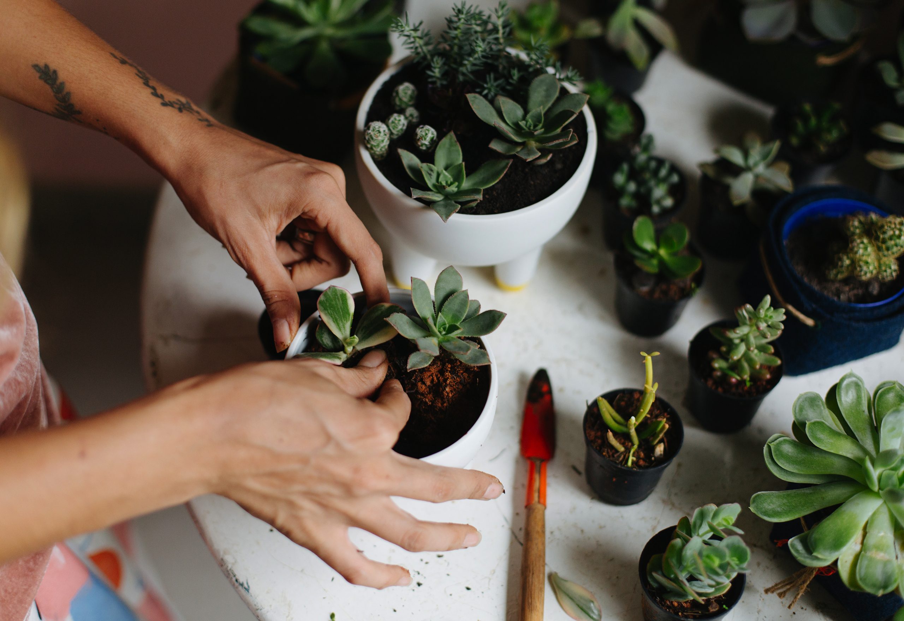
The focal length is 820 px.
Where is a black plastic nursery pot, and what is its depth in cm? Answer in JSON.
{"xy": [620, 475], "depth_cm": 47.4}
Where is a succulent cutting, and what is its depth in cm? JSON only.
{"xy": [531, 119], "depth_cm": 49.5}
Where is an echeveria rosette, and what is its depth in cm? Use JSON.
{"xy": [445, 321], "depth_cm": 45.2}
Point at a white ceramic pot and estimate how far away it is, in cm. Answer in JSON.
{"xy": [465, 228], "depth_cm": 48.1}
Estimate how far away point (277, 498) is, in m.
0.40
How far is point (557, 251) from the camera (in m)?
0.63
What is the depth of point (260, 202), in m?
0.47
